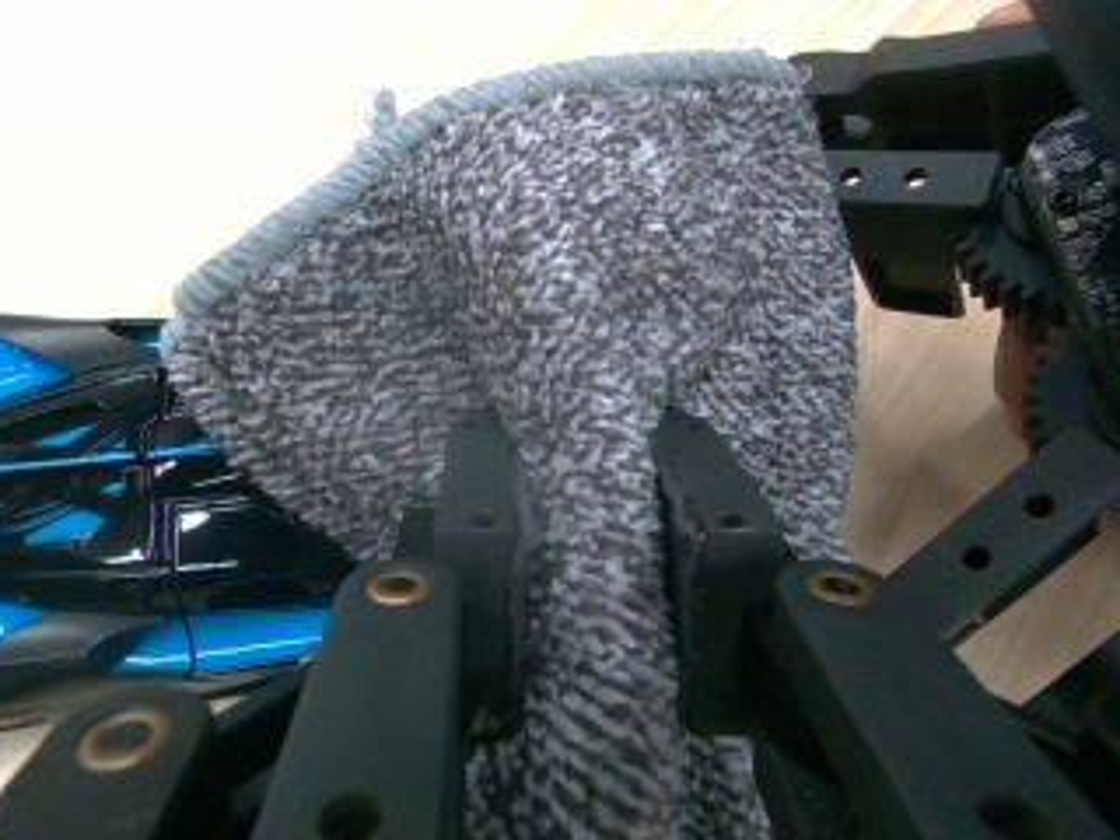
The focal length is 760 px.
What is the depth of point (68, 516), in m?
0.114
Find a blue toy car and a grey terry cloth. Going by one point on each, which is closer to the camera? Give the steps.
Blue toy car: at (22, 540), depth ≈ 11.2 cm
Grey terry cloth: at (561, 253), depth ≈ 8.9 cm
Depths: 8.9 < 11.2
Closer to the camera: grey terry cloth
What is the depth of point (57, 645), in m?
0.108
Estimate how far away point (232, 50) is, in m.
0.193
